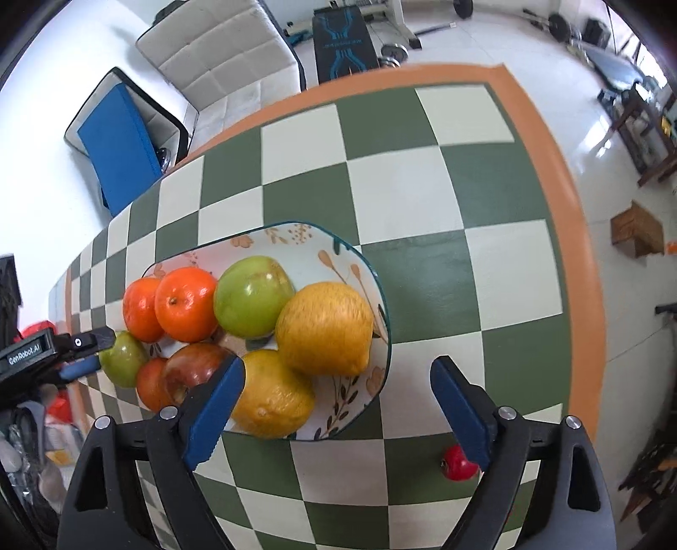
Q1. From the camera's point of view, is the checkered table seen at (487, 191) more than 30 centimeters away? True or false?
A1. false

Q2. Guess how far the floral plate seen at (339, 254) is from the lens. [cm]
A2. 17.1 centimeters

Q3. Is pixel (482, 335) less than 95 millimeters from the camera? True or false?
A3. false

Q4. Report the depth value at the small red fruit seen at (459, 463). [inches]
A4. 5.5 inches

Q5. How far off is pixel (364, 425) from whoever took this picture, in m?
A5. 0.181 meters

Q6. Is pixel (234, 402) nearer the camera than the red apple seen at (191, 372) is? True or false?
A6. true

